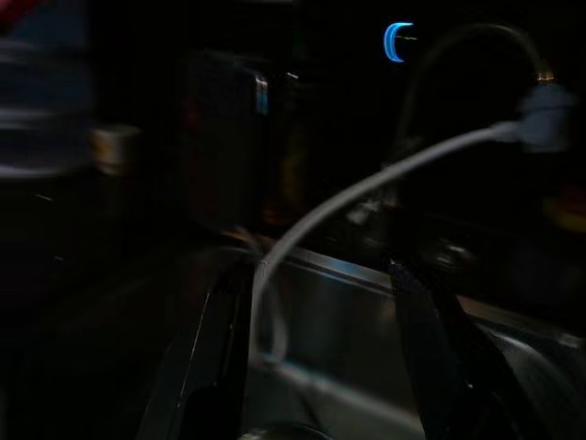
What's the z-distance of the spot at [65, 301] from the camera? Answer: 39.3 cm
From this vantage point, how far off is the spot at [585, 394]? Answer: 38.3 cm
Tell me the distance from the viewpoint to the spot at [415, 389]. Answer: 8.3 cm
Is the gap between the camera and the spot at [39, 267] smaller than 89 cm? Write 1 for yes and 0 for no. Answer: 1
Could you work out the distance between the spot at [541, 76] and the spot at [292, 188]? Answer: 32.2 cm
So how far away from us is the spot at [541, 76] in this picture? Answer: 33.4 cm
